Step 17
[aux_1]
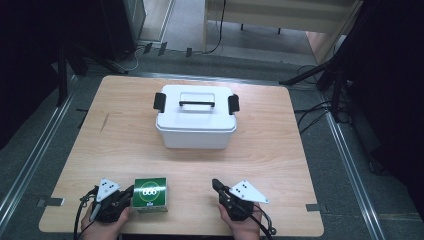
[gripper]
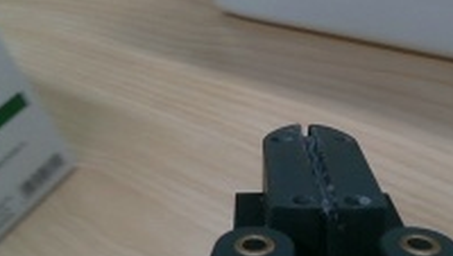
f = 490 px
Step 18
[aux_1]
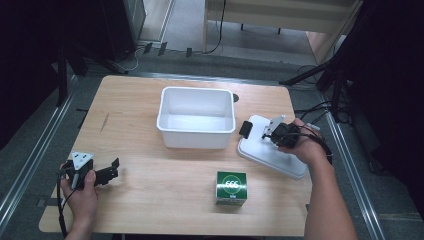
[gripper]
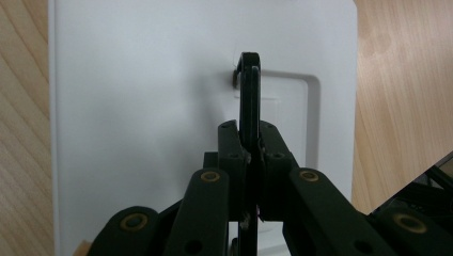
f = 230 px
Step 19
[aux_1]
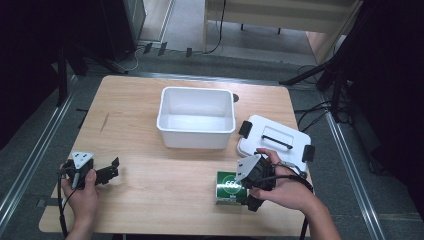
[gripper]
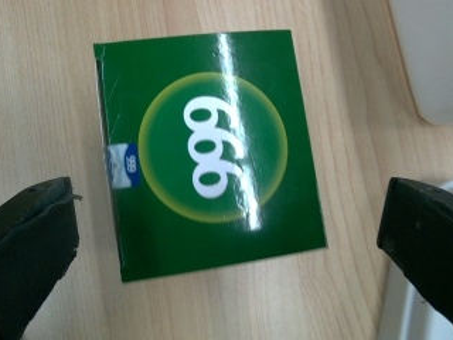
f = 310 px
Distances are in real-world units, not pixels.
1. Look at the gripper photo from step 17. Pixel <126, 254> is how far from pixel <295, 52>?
Approximately 13.7 centimetres.
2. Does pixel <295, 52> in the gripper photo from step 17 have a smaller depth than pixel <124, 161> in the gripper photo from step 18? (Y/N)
N.
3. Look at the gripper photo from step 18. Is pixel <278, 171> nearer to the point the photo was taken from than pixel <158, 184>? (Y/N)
Y.
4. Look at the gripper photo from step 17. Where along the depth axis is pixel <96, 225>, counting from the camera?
Approximately 19.5 centimetres.
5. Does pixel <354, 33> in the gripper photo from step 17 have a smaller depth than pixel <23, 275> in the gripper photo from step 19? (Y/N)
N.
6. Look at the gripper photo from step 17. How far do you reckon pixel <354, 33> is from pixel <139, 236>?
Approximately 14.4 centimetres.
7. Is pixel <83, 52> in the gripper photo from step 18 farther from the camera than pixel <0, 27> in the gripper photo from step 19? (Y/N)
N.
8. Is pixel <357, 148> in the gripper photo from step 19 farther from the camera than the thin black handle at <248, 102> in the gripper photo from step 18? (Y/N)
Y.
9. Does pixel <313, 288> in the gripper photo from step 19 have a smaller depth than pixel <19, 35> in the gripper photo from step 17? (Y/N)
Y.
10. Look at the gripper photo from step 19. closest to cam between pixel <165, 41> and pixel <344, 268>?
Pixel <165, 41>.
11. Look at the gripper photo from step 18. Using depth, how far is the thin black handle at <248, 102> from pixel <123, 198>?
Approximately 7.6 centimetres.
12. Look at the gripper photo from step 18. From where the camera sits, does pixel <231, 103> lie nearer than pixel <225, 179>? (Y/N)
N.
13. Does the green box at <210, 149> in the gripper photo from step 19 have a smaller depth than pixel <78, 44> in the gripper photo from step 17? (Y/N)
Y.
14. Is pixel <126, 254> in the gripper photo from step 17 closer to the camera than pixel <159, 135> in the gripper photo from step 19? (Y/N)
N.
